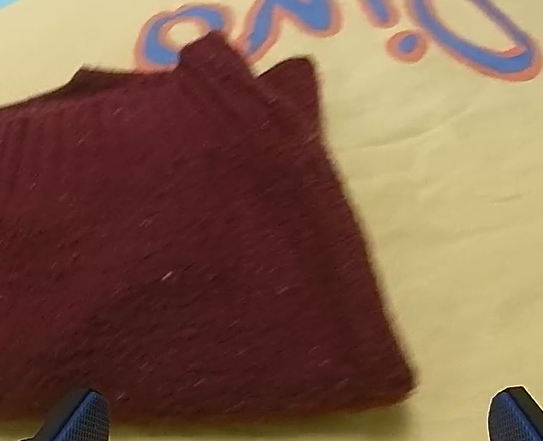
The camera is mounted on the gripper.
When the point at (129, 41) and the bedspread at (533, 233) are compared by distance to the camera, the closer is the bedspread at (533, 233).
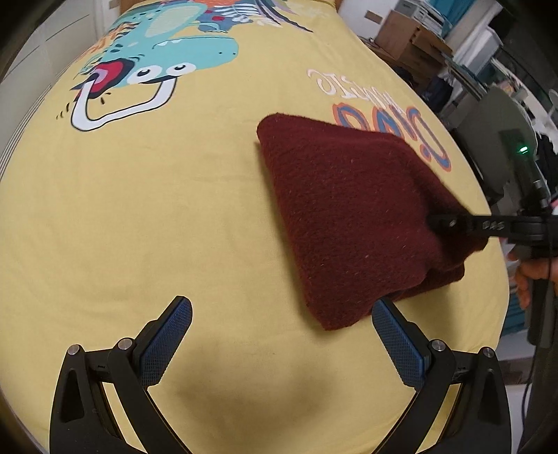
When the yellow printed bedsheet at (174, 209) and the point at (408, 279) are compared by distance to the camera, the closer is the point at (408, 279).
